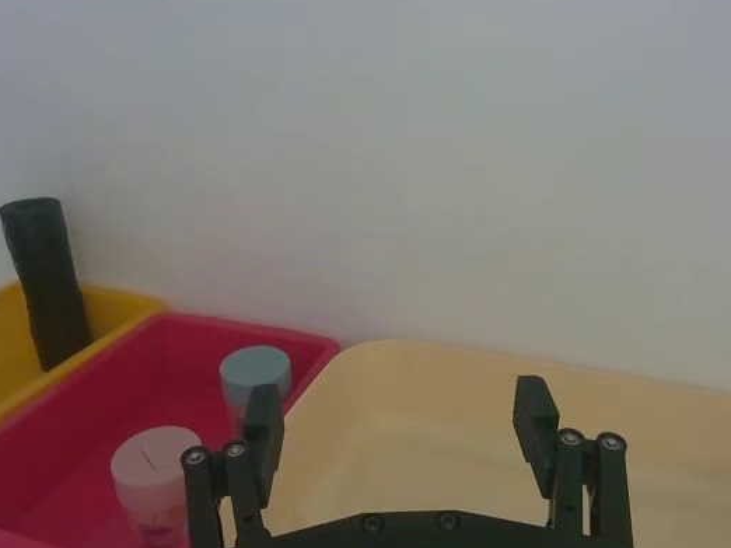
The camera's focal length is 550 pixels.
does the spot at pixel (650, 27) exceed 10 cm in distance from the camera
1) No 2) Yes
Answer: 2) Yes
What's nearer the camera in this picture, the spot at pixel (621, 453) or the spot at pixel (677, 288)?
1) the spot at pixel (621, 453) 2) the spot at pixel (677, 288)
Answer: 1) the spot at pixel (621, 453)
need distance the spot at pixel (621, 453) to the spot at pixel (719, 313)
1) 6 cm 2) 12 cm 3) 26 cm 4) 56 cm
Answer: 3) 26 cm
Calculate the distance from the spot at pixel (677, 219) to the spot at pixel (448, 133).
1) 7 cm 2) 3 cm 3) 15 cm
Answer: 3) 15 cm
